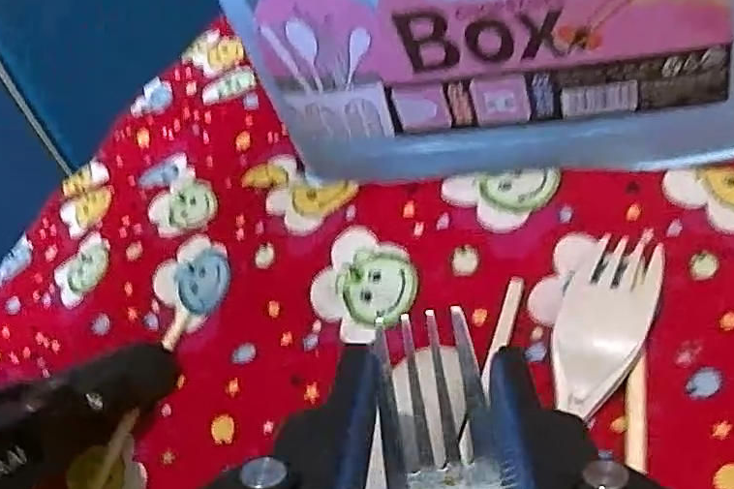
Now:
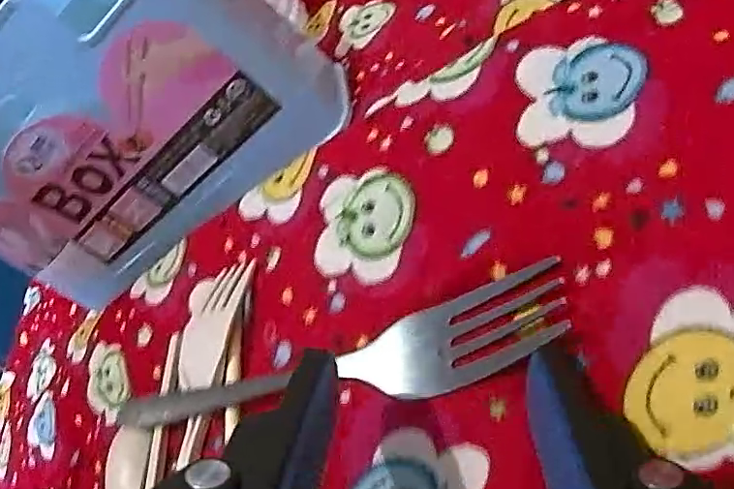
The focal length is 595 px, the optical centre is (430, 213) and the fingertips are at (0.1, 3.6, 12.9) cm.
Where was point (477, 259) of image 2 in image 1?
out of view
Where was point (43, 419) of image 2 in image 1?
[197, 276]
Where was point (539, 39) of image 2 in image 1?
out of view
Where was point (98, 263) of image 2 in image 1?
[386, 127]
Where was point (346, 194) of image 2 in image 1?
out of view
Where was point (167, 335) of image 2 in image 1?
[505, 276]
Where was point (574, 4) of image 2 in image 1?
out of view
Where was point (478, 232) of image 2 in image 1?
out of view
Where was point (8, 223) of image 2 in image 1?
[318, 18]
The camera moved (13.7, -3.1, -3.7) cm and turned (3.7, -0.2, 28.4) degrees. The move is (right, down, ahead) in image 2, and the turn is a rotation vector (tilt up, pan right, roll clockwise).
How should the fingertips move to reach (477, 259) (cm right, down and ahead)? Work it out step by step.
In image 1: out of view, so can't triangulate
Depth by eye ~ 14.8 cm
Right of the camera = (x - centre x) * depth / focal length = (477 - 430) * 14.8 / 595 = 1.2 cm
Down from the camera = (y - centre y) * depth / focal length = (259 - 213) * 14.8 / 595 = 1.1 cm
From the fingertips = (right, down, depth) - fingertips = (1.2, 1.1, 14.8) - (0.1, 3.6, 12.9) = (1.1, -2.5, 1.9) cm
Is that point where the fingertips would close? no
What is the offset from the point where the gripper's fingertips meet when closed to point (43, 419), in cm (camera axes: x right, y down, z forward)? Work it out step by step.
In image 1: (197, 276)
Lens distortion: too large to triangulate
Depth by eye ~ 24.6 cm
Right of the camera ~ -20.0 cm
Down from the camera ~ 10.6 cm
From the fingertips = (right, down, depth) - fingertips = (-20.0, 10.6, 24.6) - (0.1, 3.6, 12.9) = (-20.1, 7.0, 11.7) cm
Is that point where the fingertips would close? no
